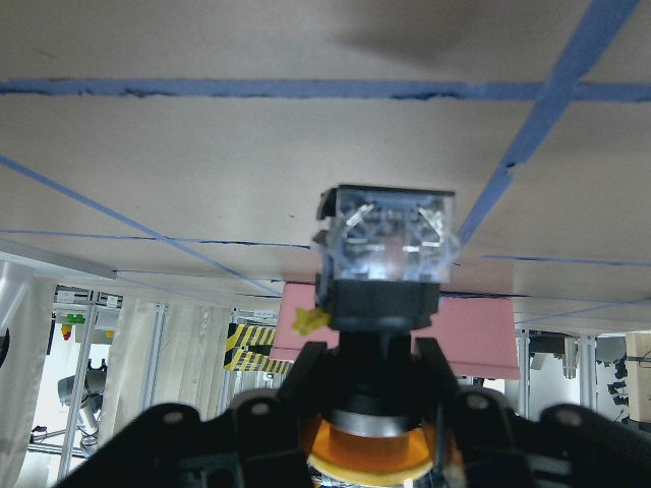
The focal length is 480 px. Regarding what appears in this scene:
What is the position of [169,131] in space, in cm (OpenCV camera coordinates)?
(-6.4, -4.3, 18.4)

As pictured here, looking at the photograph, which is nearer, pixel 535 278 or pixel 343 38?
pixel 343 38

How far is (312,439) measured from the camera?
13.4cm

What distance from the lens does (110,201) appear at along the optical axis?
29.5 cm

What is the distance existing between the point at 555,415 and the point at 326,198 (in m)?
0.078

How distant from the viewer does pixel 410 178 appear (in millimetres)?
214

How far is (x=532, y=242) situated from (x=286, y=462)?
0.890ft

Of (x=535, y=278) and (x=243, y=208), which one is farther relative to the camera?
(x=535, y=278)

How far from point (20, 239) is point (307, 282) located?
317 millimetres

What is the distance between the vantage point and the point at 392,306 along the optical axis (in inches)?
5.11

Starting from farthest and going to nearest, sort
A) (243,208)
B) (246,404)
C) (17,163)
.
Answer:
(243,208), (17,163), (246,404)

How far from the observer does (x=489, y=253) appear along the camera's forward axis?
1.176ft

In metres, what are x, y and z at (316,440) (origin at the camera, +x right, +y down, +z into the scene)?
(-0.005, 0.060, 0.143)

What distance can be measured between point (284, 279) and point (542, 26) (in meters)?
0.513

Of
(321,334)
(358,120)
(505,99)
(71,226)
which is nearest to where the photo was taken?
(505,99)

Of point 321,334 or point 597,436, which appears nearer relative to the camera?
point 597,436

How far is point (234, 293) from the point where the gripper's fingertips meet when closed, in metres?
0.716

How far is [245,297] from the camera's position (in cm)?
89.1

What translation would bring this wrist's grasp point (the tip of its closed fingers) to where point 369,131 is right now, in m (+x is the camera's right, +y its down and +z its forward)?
(0.001, -0.079, 0.012)

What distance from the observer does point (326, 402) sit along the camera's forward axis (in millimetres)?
138

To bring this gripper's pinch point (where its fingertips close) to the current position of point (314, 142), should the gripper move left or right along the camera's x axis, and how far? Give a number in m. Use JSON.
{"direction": "left", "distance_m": 0.019}

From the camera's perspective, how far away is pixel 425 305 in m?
0.131

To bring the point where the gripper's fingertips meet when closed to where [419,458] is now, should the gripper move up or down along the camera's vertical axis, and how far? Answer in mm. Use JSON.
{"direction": "down", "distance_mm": 25}

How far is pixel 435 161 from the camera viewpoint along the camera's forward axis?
19.2 centimetres

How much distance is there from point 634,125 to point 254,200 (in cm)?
18.3

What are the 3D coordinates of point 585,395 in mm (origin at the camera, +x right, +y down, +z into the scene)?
(638, 389, 1203)

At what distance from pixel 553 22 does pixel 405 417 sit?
0.107m
